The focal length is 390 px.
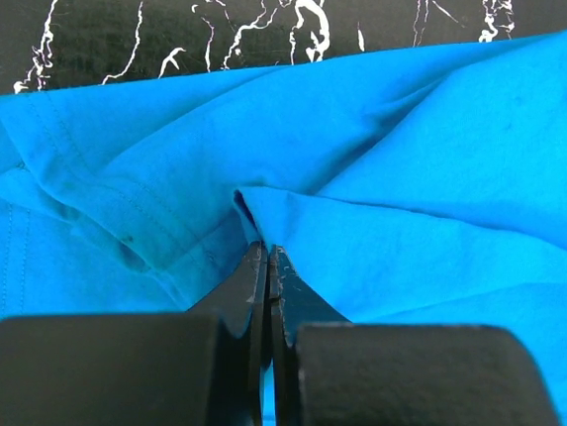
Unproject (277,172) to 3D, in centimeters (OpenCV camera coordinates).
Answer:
(-0.3, -1.8, 17.1)

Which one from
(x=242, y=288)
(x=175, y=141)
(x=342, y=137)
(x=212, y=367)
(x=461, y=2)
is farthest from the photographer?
(x=461, y=2)

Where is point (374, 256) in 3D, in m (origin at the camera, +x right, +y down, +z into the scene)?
(0.042, 0.020, 0.181)

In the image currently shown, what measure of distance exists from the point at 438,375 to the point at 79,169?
0.157m

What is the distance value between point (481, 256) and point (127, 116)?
0.578 ft

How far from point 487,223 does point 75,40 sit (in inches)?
8.25

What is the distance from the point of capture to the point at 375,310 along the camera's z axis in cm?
18.5

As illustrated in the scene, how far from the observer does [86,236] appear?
0.150 m

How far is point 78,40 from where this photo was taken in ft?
0.530

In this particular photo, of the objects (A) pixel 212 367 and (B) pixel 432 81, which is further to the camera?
(B) pixel 432 81

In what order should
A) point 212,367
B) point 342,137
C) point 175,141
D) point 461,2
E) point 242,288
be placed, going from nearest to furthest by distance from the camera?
1. point 212,367
2. point 242,288
3. point 175,141
4. point 342,137
5. point 461,2

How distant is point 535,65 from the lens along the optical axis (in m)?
0.174

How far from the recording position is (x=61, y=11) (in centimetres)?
16.0

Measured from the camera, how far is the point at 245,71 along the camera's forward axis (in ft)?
0.560

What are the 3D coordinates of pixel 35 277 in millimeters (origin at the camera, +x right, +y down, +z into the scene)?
(-105, 27, 160)

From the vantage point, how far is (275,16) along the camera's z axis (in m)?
0.179

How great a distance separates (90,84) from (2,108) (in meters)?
0.035

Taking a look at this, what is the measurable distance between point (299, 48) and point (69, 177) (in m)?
0.117

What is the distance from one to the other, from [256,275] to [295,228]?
0.064m

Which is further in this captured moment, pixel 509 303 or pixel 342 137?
pixel 509 303

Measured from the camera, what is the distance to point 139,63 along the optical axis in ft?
0.548

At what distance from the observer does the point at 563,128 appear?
0.188 meters

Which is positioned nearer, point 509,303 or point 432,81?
point 432,81
